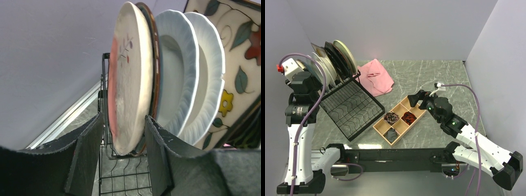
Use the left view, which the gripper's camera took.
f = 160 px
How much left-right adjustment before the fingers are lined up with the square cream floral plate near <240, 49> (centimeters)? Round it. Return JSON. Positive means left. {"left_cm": -13}
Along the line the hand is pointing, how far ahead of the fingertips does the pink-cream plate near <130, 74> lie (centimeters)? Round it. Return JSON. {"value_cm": 6}
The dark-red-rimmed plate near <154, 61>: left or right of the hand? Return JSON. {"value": "right"}
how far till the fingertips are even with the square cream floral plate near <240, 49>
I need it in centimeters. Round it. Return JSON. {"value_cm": 8}
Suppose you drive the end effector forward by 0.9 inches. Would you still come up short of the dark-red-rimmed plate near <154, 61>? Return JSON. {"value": true}
